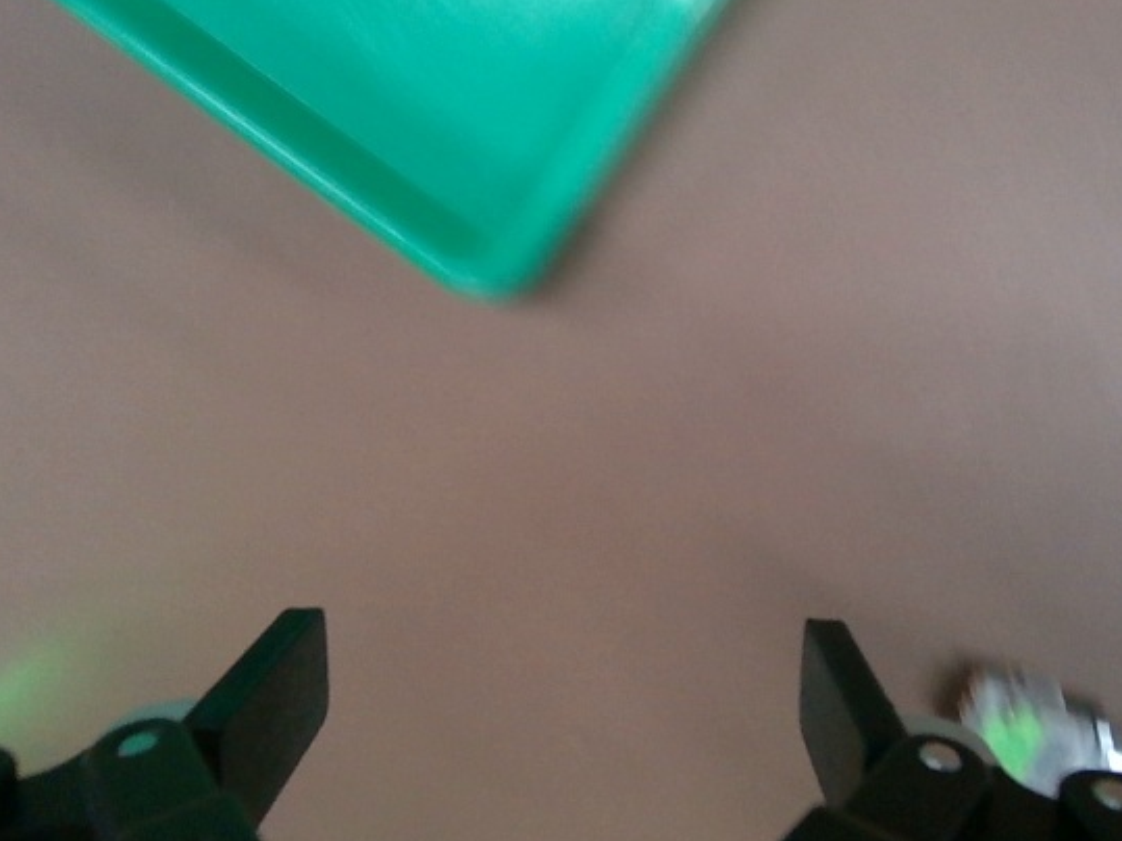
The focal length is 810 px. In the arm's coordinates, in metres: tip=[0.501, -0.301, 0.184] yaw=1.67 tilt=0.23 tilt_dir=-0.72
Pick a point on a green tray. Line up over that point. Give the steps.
Green tray: pixel (423, 38)
Where the gripper would land: (665, 398)
Offset right in the image: about -0.094 m
Offset up in the image: about 0.148 m
Image right, in the arm's axes = (cos(yaw), sin(yaw)) = (cos(1.67), sin(1.67)) = (-0.099, 0.995)
Image up, in the arm's axes = (-sin(yaw), cos(yaw)) = (-0.995, -0.099)
Move = offset right * image right + offset up * image up = -0.094 * (-0.099, 0.995) + 0.148 * (-0.995, -0.099) = (-0.138, -0.108) m
Target = tip + move = (0.501, -0.301) + (-0.138, -0.108) = (0.363, -0.409) m
Length of the move = sqrt((-0.138)^2 + (-0.108)^2) = 0.175 m
Lined up before moving (within 0.02 m)? 0.175 >= 0.02, so no
